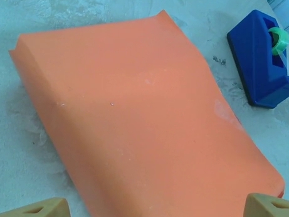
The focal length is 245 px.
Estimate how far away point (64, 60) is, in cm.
17.7
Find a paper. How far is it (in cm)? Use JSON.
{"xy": [150, 138], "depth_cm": 17.8}
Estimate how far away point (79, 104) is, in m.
0.167
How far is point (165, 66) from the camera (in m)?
0.218
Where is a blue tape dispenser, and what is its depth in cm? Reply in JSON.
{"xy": [262, 59], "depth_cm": 38.3}
